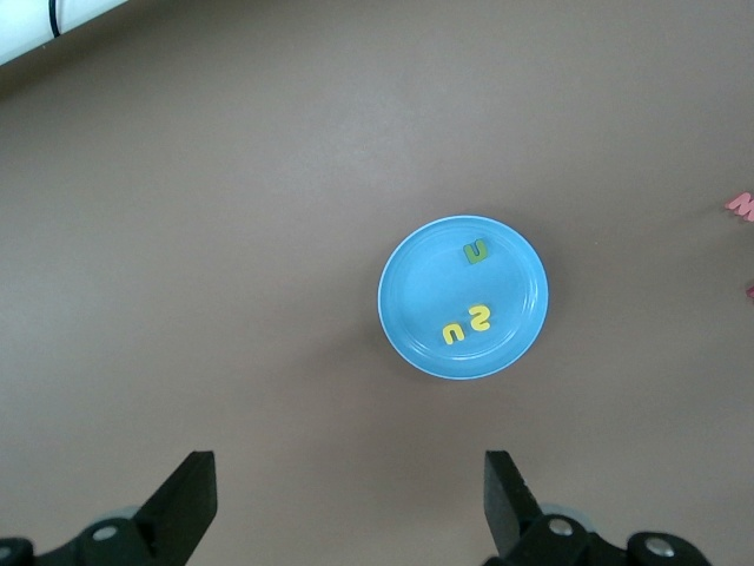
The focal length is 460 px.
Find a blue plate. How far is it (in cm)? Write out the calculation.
Location: (462, 297)
Endpoints: (378, 297), (547, 297)
Size in pixels = 547 - 378 = 169 px
Real size: about 19.6 cm
Distance = focal length * real size / size in pixels = 460 * 19.6 / 169 = 53.3 cm
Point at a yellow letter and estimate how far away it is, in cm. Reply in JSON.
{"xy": [480, 313], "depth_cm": 54.9}
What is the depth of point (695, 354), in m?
0.56
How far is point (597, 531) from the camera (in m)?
0.62
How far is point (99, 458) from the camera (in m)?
0.62
